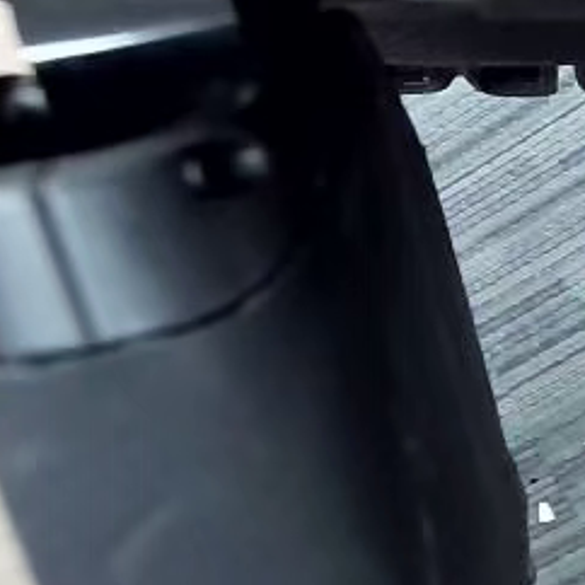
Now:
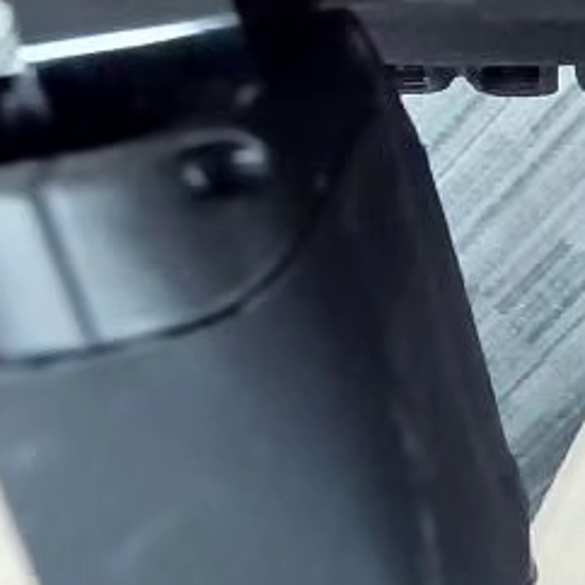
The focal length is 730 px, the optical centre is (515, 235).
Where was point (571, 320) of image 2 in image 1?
[547, 361]
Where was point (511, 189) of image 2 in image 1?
[525, 213]
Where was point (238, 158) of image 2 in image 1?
on the gripper
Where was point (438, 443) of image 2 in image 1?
on the gripper
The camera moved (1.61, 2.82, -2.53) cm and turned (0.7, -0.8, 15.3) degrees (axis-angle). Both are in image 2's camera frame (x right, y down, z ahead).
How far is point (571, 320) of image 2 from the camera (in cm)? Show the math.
In image 1: (547, 361)
Lens distortion: small
Corrected for the turn = (547, 361) rotated by (-0.7, 0.8, -15.3) degrees = (591, 356)
Disparity in y = 356 - 320 = 36 px
Pixels from centre = 356 - 235 = 121 px
Depth = (focal length × move down - pixels from centre × move ahead) / disparity = (730 × 2.82 - 121 × (-2.53)) / 36 = (2058.6 - (-306.13)) / 36 = 2364.73 / 36 = 65.7 cm
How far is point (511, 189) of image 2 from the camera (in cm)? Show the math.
In image 1: (525, 213)
Lens distortion: small
Corrected for the turn = (525, 213) rotated by (-0.7, 0.8, -15.3) degrees = (530, 219)
Disparity in y = 219 - 189 = 30 px
Pixels from centre = 219 - 235 = -16 px
Depth = (focal length × move down - pixels from centre × move ahead) / disparity = (730 × 2.82 - (-16) × (-2.53)) / 30 = (2058.6 - 40.48) / 30 = 2018.12 / 30 = 67.3 cm
